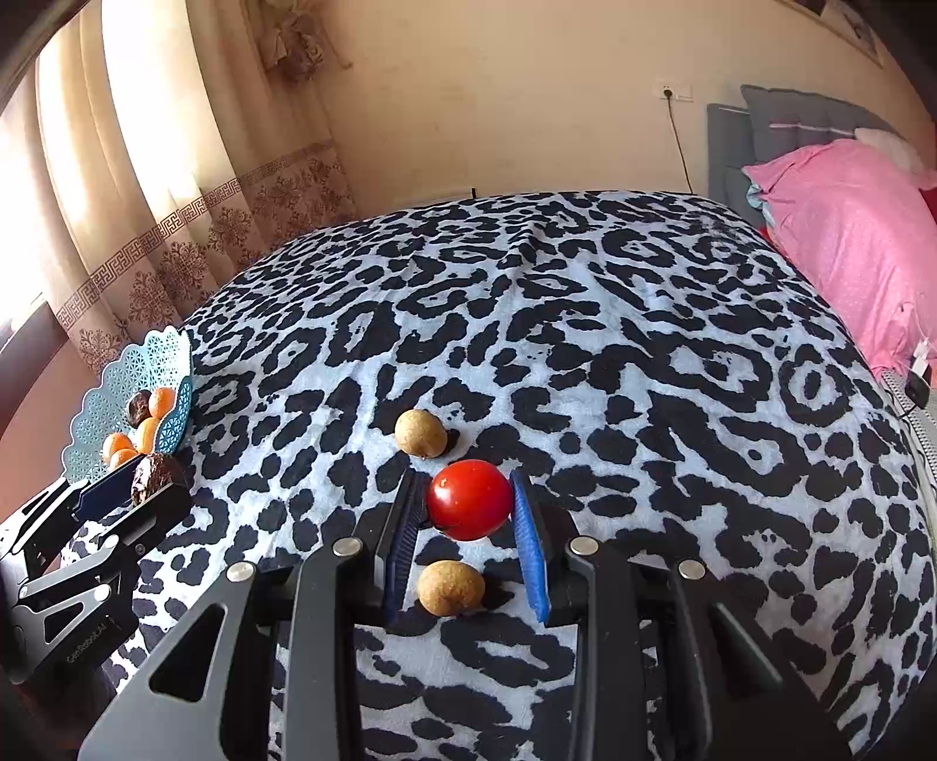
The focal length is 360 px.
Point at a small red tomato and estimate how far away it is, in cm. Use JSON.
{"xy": [469, 497], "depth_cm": 10.6}
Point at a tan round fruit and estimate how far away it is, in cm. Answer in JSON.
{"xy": [450, 588], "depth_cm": 12.9}
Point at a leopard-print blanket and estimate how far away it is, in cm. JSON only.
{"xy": [626, 347], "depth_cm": 22.2}
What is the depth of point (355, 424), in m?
0.23
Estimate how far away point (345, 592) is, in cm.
6.6
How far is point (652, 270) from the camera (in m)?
0.27
